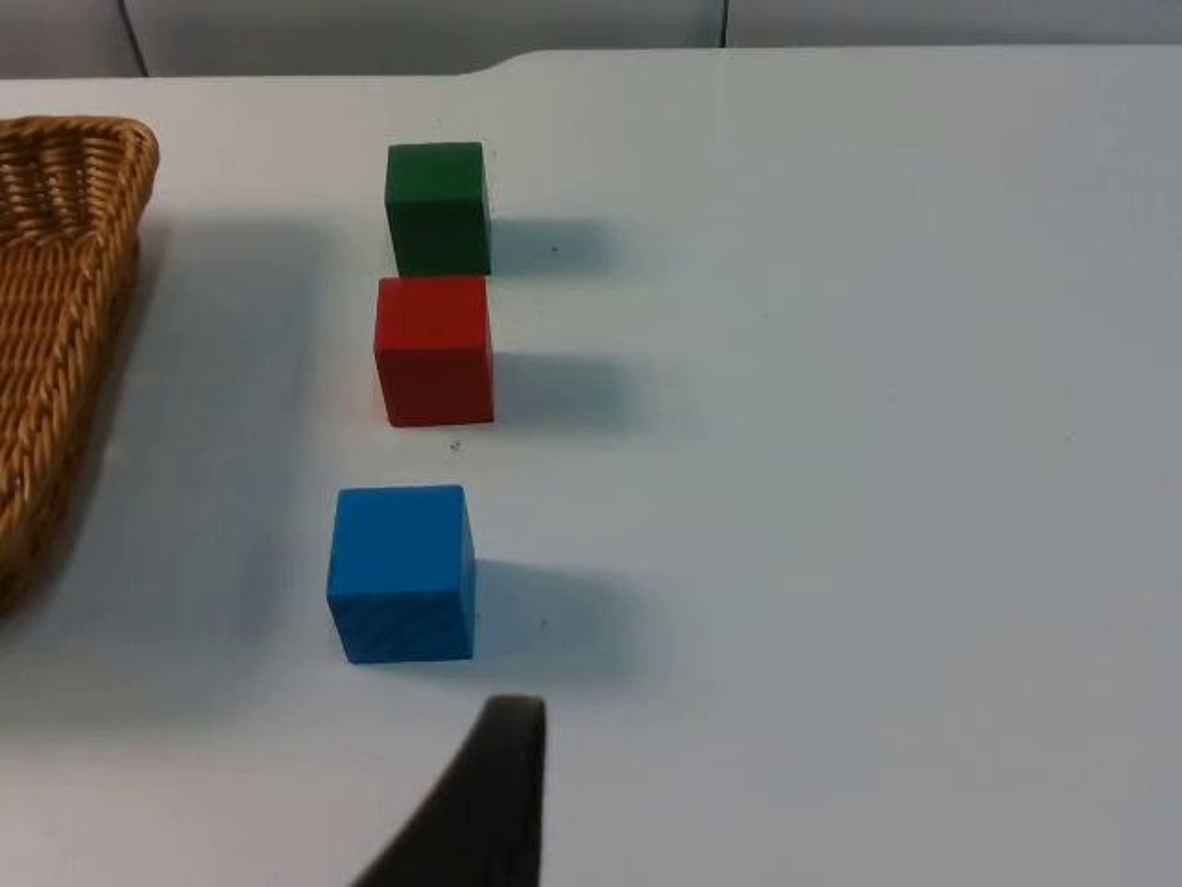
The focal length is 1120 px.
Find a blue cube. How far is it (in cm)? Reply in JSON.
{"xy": [403, 571], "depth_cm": 41.8}
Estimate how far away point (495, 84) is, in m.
0.75
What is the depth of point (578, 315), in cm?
59.2
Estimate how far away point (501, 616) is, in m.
0.47
